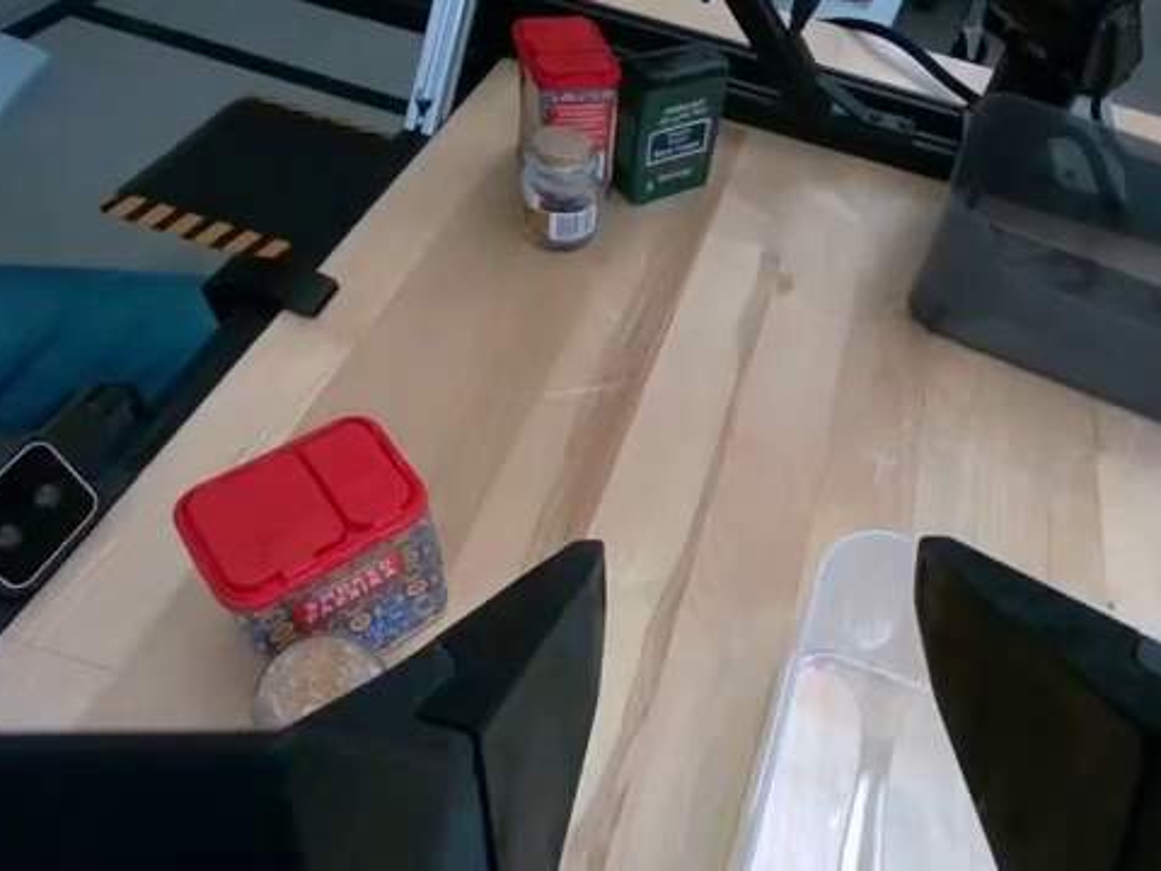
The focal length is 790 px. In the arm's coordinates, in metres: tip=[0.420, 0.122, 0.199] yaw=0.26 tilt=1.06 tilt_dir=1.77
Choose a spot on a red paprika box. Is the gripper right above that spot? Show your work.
Red paprika box: at (305, 528)
Spot straight below the gripper: below the image
Offset right in the image ≈ -0.112 m
Offset up in the image ≈ 0.073 m
Image right, in the arm's axes = (cos(yaw), sin(yaw)) = (cos(0.26), sin(0.26)) = (0.966, 0.257)
Image up, in the arm's axes = (-sin(yaw), cos(yaw)) = (-0.257, 0.966)
Move = offset right · image right + offset up · image up = -0.112 · (0.966, 0.257) + 0.073 · (-0.257, 0.966) = (-0.127, 0.042) m
New position = tip + move = (0.420, 0.122) + (-0.127, 0.042) = (0.293, 0.164) m
Length of the move = √((-0.127)² + 0.042²) = 0.134 m
Lined up (within 0.02 m)? 0.134 ≥ 0.02, so no
